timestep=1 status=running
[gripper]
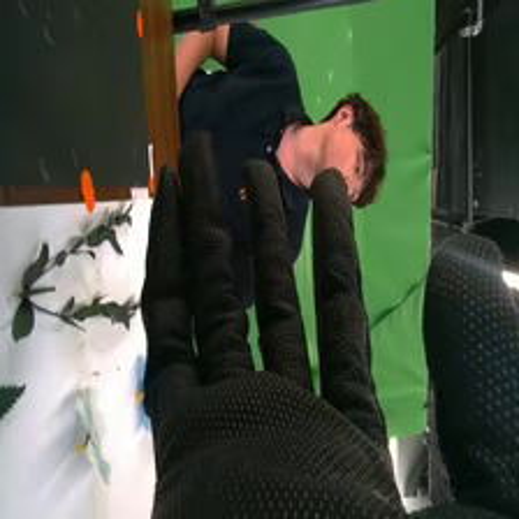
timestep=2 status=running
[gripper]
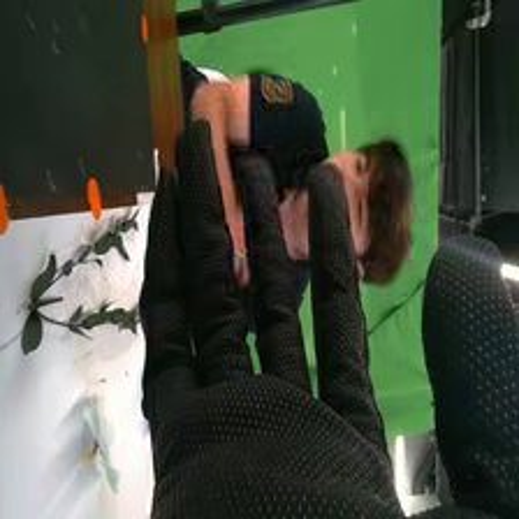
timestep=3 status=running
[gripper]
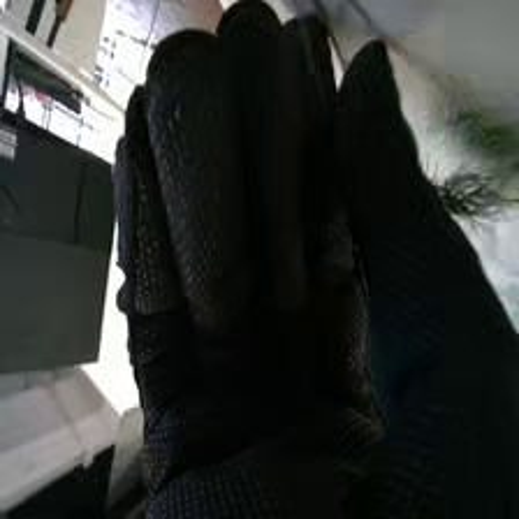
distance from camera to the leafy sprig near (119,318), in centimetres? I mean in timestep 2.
approx. 25.1 centimetres
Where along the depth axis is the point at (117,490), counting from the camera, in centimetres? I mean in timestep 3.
approx. 290.2 centimetres
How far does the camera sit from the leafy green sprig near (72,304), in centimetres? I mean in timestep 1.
approx. 20.0 centimetres
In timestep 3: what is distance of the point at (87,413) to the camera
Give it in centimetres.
approx. 299.2 centimetres
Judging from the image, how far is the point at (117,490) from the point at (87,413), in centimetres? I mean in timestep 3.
approx. 60.8 centimetres
